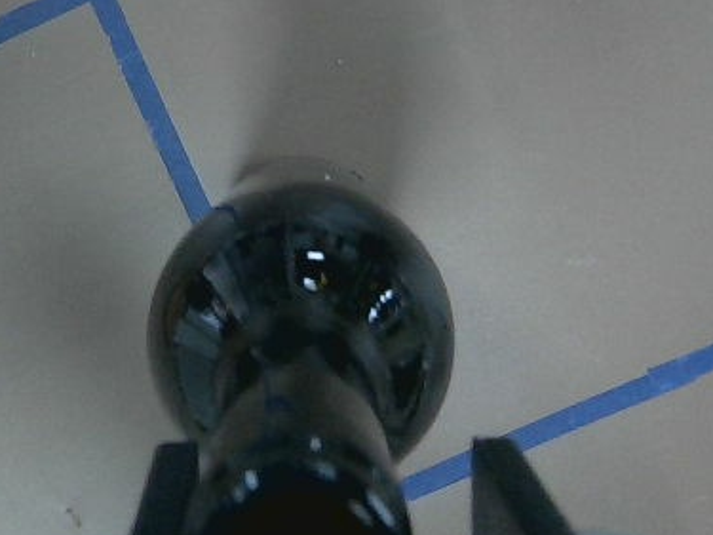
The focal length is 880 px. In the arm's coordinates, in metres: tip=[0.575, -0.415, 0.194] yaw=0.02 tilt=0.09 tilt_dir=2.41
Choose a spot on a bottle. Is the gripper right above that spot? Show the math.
Bottle: pixel (295, 334)
Spot straight below the gripper: (335, 488)
Offset right in the picture ~ -0.007 m
Offset up in the picture ~ 0.025 m
Picture right, in the arm's axes = (cos(yaw), sin(yaw)) = (cos(0.02), sin(0.02)) = (1.000, 0.020)
Picture up, in the arm's axes = (-sin(yaw), cos(yaw)) = (-0.020, 1.000)
Move = offset right * picture right + offset up * picture up = -0.007 * (1.000, 0.020) + 0.025 * (-0.020, 1.000) = (-0.007, 0.025) m
Target = tip + move = (0.575, -0.415) + (-0.007, 0.025) = (0.568, -0.390) m
Length of the move = sqrt((-0.007)**2 + 0.025**2) = 0.026 m
Lined up (within 0.02 m)? 0.026 >= 0.02, so no
